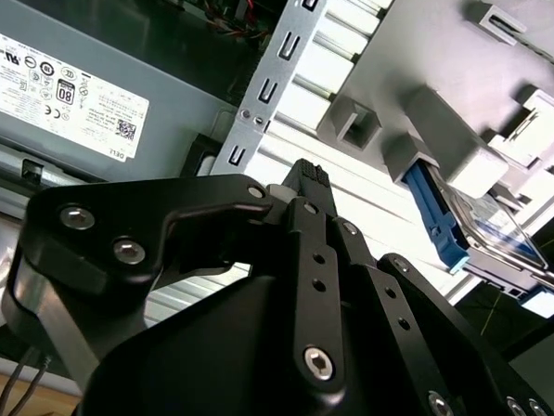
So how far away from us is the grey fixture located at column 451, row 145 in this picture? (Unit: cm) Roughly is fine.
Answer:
Maybe 24 centimeters.
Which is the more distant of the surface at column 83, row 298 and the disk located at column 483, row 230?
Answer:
That's the disk located at column 483, row 230.
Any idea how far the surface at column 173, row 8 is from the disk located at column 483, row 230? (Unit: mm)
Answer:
Close to 291 millimeters.
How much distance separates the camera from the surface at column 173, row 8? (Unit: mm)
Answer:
288 millimeters or so.
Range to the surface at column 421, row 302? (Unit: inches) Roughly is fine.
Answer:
About 4 inches.
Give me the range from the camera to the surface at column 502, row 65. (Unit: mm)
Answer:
The surface at column 502, row 65 sits about 311 millimeters away.
